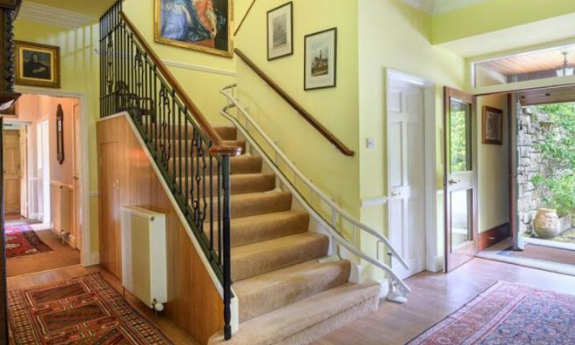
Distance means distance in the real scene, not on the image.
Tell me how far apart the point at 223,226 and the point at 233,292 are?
0.43 meters

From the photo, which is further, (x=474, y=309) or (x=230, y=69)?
(x=230, y=69)

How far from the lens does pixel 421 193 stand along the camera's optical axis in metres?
4.03

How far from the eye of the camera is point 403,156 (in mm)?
3808

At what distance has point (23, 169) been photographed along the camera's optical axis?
9297 mm

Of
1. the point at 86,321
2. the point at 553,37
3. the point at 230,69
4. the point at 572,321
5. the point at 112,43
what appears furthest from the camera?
the point at 230,69

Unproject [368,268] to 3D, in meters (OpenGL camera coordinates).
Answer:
(0.73, -0.85, -3.28)

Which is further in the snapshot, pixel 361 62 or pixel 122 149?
pixel 122 149

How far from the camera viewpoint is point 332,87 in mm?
3501

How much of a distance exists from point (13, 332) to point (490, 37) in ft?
15.8

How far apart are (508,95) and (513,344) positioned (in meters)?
3.98

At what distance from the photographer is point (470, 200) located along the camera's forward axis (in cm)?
446

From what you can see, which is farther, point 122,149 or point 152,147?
point 122,149

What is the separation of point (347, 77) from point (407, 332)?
7.06 ft

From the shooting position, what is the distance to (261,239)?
10.8 ft

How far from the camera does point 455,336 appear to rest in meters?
2.54

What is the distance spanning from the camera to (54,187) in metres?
6.93

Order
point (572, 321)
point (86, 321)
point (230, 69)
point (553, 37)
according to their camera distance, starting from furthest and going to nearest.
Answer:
point (230, 69) → point (553, 37) → point (86, 321) → point (572, 321)

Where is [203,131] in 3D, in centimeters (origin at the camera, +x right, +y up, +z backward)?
(-53, 27, -255)

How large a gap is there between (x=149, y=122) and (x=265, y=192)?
4.26ft

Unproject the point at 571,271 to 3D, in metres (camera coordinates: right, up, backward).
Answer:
(3.12, -1.09, -3.81)

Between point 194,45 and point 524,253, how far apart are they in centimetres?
521

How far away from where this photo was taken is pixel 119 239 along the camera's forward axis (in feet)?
12.7
